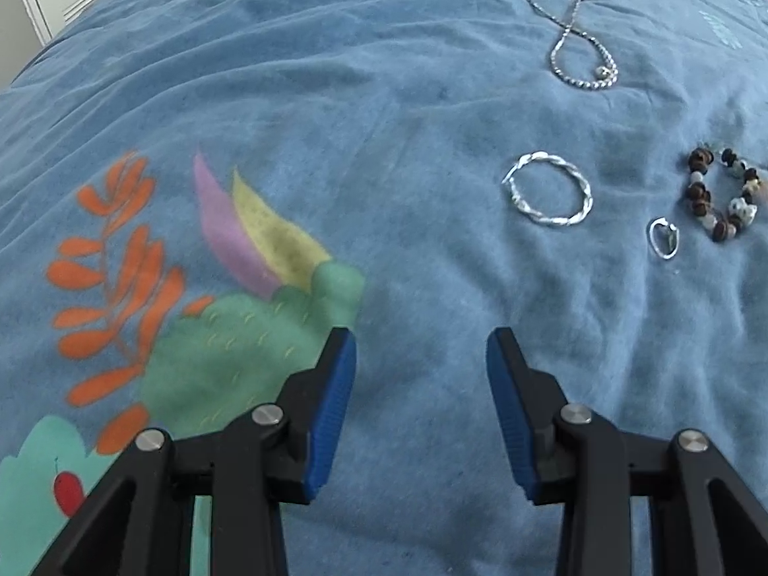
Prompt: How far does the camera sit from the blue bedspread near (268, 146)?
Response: About 0.178 m.

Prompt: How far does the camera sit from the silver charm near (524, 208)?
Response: About 0.168 m.

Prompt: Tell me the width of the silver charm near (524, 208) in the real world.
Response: I'd say 0.040 m.

